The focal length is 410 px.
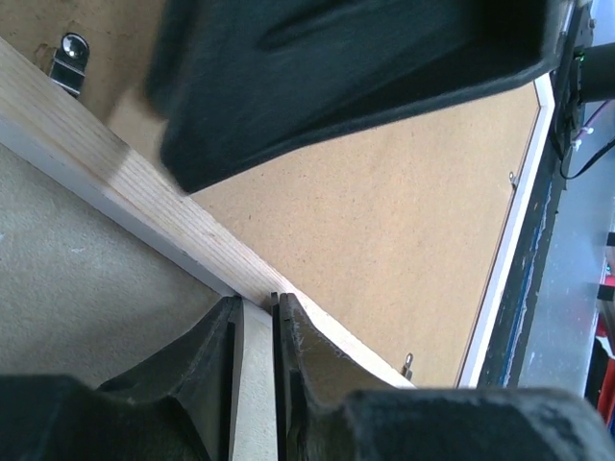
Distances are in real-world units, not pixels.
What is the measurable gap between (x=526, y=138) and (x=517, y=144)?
0.025 meters

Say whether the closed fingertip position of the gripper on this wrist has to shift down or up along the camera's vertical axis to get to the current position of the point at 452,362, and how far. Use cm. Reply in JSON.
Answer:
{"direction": "down", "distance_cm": 7.0}

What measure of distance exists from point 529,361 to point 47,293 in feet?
1.675

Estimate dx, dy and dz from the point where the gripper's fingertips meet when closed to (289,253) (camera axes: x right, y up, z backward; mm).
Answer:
(10, 17, -22)

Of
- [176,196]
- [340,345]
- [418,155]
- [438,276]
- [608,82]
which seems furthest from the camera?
[608,82]

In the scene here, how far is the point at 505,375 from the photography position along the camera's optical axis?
421mm

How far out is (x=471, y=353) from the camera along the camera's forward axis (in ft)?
1.085

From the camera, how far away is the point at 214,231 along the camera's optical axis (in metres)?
0.130

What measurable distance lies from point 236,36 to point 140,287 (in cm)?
8.9

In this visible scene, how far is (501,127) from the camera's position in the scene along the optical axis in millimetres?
341

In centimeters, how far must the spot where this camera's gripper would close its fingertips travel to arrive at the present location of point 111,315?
4.9

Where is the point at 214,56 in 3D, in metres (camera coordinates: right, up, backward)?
(-0.016, 0.030, -0.071)

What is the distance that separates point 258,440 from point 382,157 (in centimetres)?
14.7

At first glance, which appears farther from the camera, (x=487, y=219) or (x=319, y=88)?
(x=487, y=219)

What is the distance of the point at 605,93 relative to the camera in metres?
0.484

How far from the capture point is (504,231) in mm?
369

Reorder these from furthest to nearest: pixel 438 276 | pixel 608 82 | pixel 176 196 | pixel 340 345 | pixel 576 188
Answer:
pixel 576 188, pixel 608 82, pixel 438 276, pixel 340 345, pixel 176 196

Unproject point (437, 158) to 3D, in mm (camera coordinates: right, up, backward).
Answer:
(80, 44, -262)

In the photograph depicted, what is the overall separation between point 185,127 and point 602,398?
1328 millimetres

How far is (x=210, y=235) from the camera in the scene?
0.129 meters

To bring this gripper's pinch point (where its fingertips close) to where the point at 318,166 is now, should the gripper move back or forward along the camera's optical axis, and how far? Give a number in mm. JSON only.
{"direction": "forward", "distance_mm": 31}

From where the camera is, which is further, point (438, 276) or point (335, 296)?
point (438, 276)

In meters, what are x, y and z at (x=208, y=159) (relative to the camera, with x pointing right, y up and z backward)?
(-0.021, 0.015, -0.086)

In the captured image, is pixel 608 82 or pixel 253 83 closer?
pixel 253 83

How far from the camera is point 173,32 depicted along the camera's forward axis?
10.4cm

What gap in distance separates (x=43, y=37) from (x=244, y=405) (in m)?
0.144

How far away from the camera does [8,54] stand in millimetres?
87
